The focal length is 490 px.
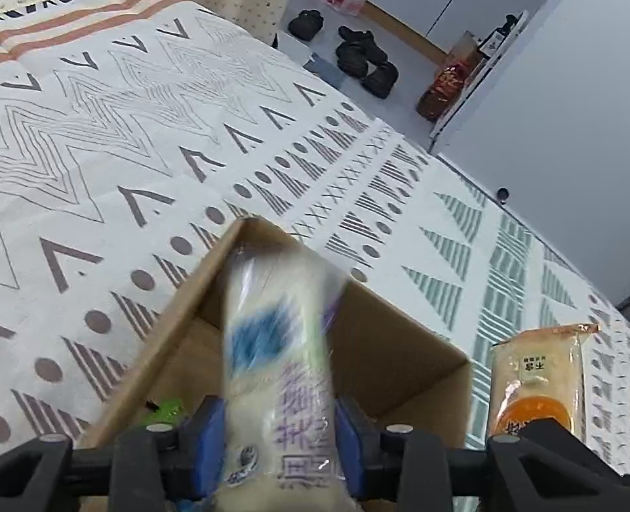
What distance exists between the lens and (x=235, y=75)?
22.34 inches

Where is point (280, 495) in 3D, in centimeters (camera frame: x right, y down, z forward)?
(-0.8, 6.2, 11.6)

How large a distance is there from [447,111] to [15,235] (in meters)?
1.738

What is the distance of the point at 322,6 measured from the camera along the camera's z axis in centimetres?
227.0

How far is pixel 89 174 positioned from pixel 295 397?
0.979ft

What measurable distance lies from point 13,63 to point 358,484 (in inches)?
19.79

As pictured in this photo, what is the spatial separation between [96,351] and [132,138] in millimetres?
214

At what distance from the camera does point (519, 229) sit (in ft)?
2.125

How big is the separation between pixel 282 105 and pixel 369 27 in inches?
85.13

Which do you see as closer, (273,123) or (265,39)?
(273,123)

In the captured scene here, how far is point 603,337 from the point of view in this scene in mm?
585

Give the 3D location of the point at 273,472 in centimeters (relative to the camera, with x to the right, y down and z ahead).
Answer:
(-1.0, 5.7, 11.9)

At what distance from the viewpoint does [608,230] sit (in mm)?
1510

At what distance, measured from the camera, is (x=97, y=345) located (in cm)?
26.7

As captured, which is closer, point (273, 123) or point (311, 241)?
point (311, 241)

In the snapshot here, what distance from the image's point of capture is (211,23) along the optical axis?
0.625 metres

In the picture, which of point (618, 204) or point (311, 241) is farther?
point (618, 204)

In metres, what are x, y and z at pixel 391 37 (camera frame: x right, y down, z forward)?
(0.436, -1.213, 2.489)

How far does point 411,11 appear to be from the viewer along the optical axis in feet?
8.136

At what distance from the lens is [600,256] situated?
157.4cm

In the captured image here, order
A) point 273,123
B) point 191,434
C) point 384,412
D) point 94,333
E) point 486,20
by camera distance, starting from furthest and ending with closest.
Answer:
point 486,20 > point 273,123 > point 384,412 > point 94,333 > point 191,434

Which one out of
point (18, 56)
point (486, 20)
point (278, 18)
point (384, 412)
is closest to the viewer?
point (384, 412)

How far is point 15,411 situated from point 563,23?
5.223 feet
